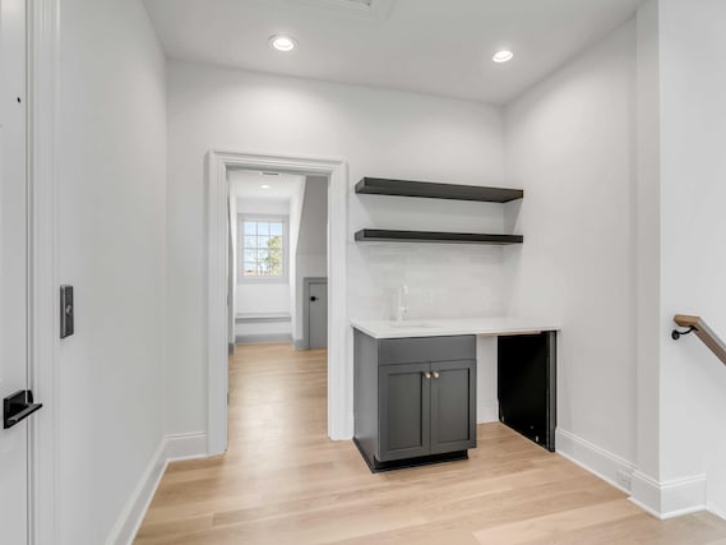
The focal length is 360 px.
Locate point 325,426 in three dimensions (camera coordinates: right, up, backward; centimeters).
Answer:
(-29, -122, -287)

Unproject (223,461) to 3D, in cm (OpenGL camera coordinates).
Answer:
(-91, -123, -237)

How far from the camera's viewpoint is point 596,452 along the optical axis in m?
2.24

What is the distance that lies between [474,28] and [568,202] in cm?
125

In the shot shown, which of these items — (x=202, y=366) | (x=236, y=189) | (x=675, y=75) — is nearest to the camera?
(x=675, y=75)

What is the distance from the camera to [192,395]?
244 cm

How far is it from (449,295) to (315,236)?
303 centimetres

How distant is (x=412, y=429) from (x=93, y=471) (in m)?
1.61

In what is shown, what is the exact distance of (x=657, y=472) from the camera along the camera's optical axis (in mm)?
1865

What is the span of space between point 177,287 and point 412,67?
2211mm

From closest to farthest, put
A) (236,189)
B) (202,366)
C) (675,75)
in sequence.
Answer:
1. (675,75)
2. (202,366)
3. (236,189)

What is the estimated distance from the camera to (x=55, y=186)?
3.41 feet

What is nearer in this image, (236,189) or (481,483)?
(481,483)

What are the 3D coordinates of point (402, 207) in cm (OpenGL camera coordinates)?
(31, 51, -285)

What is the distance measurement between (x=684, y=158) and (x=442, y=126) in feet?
5.20

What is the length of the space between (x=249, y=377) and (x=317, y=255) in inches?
87.0

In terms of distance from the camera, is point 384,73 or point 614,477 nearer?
point 614,477

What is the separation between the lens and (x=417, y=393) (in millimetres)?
2259

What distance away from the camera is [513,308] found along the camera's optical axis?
117 inches

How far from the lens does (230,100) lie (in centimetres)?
252

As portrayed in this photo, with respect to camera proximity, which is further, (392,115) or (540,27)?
(392,115)

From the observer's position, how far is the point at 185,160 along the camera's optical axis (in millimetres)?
2442

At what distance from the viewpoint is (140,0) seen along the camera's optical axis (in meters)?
1.89
